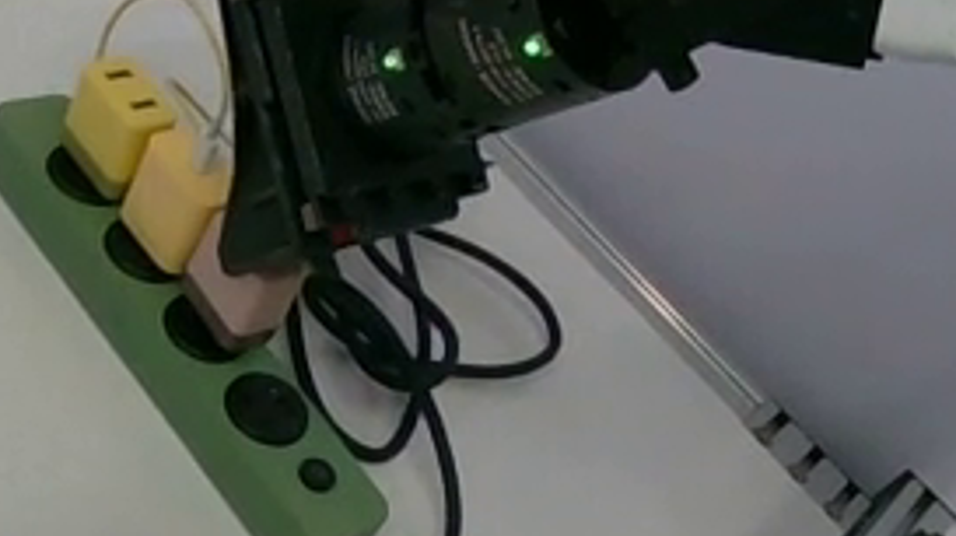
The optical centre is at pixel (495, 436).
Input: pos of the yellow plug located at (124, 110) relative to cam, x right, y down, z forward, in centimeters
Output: [-15.2, -13.3, 55.8]
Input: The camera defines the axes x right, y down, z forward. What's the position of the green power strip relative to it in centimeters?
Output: [-10.4, -1.0, 55.9]
